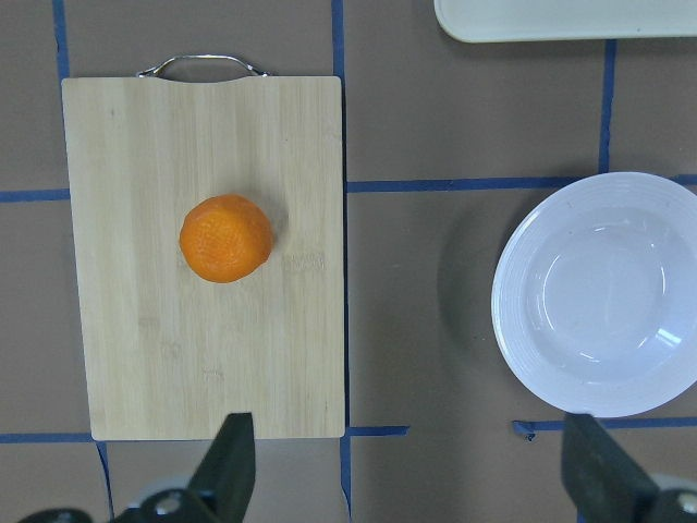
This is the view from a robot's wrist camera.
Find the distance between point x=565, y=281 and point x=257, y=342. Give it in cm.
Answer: 29.5 centimetres.
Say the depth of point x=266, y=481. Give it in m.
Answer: 0.505 metres.
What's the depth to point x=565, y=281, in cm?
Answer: 47.2 centimetres.
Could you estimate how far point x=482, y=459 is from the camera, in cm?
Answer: 50.5 centimetres.
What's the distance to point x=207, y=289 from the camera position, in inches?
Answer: 18.4 inches.
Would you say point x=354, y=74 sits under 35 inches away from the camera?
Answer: Yes.
